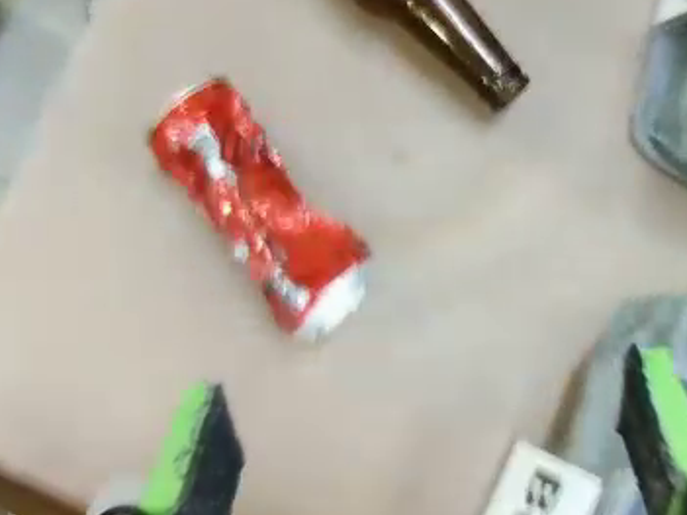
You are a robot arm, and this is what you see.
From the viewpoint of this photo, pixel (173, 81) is 36.9 cm away.
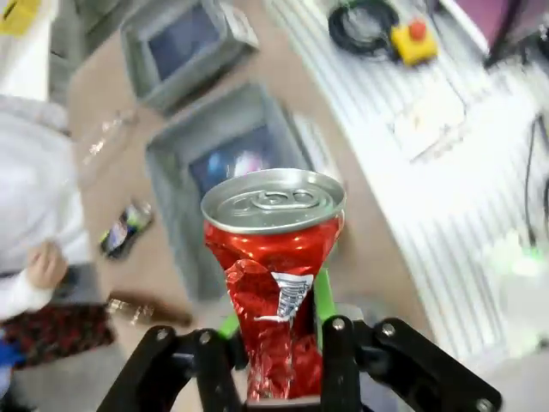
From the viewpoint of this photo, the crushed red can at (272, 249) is 10.6 cm away.
